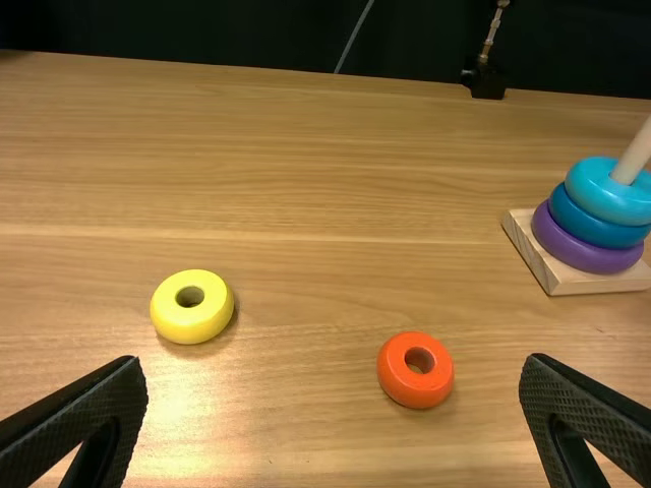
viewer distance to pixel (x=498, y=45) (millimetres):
660
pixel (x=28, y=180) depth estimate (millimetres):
330
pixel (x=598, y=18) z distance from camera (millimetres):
646
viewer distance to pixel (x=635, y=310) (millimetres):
289
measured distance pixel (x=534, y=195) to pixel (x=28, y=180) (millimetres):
458
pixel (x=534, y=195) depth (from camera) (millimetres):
390
